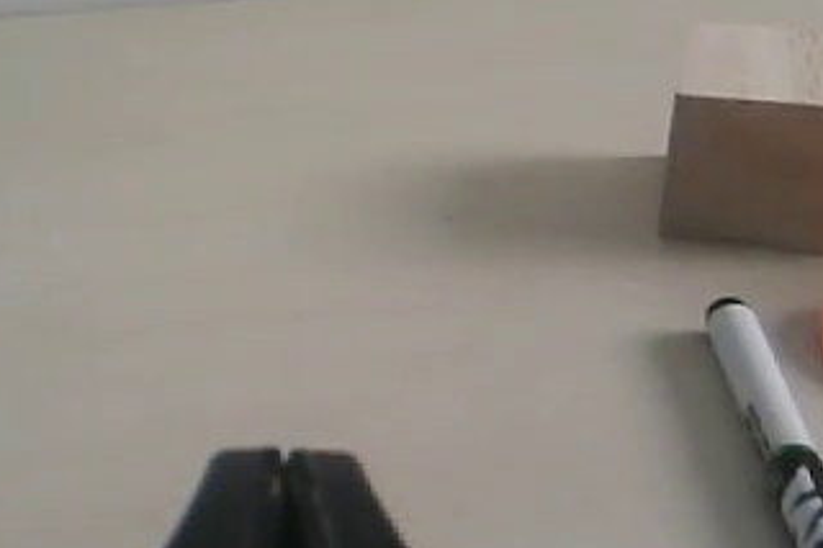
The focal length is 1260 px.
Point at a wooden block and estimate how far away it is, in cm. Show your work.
Position in the image: (770, 99)
Endpoints: (753, 244), (777, 29)
Apparent span = sqrt((777 - 753)^2 + (244 - 29)^2) = 216 px
Physical span ≈ 8.0 cm
Distance = focal length * physical span / apparent span = 1260 * 8.0 / 216 = 46.7 cm
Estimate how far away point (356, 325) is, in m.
0.44
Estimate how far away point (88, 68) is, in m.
0.62
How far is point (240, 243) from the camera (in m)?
0.48
